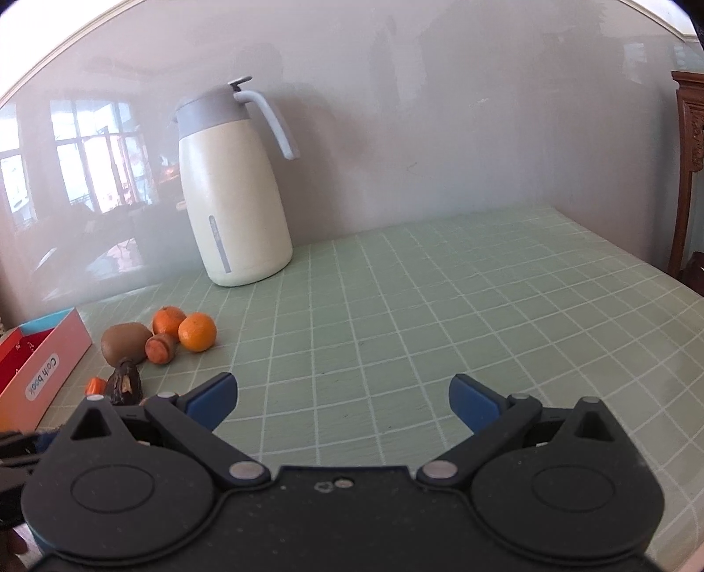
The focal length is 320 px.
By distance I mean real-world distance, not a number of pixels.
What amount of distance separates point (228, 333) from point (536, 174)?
0.577m

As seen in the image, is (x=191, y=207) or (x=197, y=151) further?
(x=191, y=207)

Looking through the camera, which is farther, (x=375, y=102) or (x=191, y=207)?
(x=375, y=102)

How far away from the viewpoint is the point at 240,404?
9.15 inches

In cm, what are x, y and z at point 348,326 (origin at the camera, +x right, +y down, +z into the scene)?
(0.4, 2.4, 29.9)

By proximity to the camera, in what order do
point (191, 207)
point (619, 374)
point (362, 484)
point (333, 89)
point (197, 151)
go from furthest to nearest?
point (333, 89) > point (191, 207) > point (197, 151) > point (619, 374) > point (362, 484)

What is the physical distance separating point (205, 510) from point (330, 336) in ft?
0.814

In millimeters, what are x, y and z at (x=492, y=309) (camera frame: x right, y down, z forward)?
(134, 9, 276)

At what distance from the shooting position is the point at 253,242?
1.327ft

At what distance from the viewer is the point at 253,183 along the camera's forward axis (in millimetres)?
382

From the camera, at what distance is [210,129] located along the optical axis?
0.339 meters

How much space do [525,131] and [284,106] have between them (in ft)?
1.377

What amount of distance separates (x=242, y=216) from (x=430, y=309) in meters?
0.252

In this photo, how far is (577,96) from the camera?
0.431 meters

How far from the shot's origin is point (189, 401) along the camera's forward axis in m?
0.094

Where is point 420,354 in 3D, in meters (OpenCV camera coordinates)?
(0.059, 0.043, 0.247)

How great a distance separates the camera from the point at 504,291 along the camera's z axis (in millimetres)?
298

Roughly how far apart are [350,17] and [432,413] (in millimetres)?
548

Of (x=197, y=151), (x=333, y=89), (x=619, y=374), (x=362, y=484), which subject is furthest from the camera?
(x=333, y=89)

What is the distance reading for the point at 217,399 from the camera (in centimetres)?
10.9

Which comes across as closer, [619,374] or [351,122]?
[619,374]

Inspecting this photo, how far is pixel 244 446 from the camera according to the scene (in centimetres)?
19.5

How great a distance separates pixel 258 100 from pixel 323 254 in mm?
232
